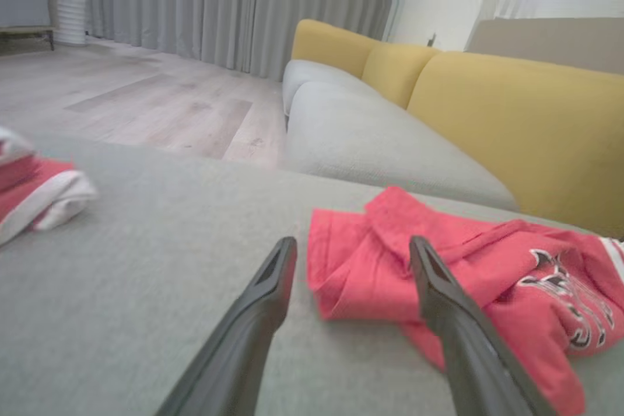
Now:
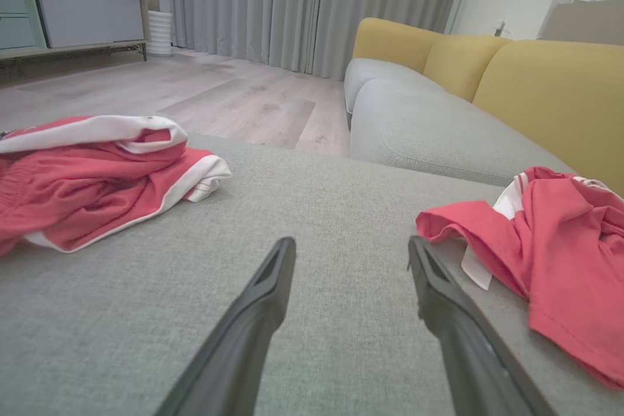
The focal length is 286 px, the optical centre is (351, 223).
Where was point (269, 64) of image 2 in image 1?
[201, 60]
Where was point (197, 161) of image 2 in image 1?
[48, 179]
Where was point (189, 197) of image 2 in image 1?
[38, 224]
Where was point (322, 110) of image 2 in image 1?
[258, 111]
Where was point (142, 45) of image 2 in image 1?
[48, 33]
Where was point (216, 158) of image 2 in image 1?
[75, 175]
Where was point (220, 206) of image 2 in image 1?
[79, 234]
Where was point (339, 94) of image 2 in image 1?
[277, 95]
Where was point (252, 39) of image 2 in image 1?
[182, 32]
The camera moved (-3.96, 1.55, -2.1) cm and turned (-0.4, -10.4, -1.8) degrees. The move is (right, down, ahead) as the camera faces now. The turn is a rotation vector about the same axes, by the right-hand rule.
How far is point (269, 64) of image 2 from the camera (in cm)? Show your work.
Same point in image 1: (201, 60)
Lens distortion: small
Corrected for the turn = (201, 60) rotated by (0.4, 10.4, 1.8) degrees = (266, 66)
Shift in x = 266 - 269 = -3 px, too small to triangulate
Depth ~ 324.0 cm
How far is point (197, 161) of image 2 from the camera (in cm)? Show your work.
Same point in image 1: (48, 179)
Lens distortion: too large to triangulate
Depth ~ 24.3 cm
